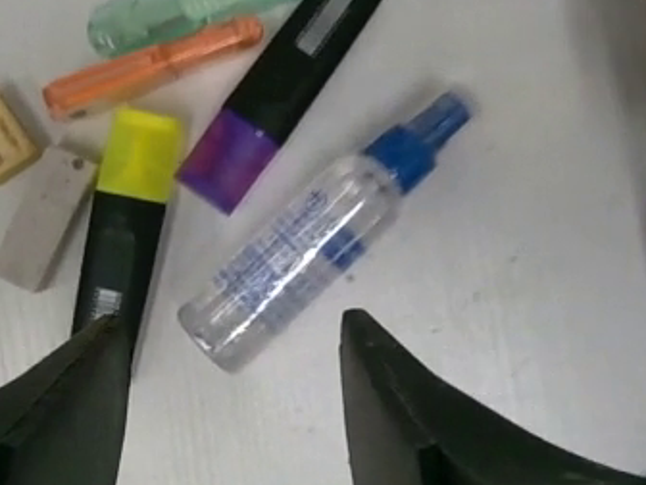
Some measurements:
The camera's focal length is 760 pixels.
What's the purple cap at 233,153's width? In m, please.
=> 0.025 m
Along the viewing direction, how far away is the orange pen at 89,91? In m, please.
=> 0.274 m
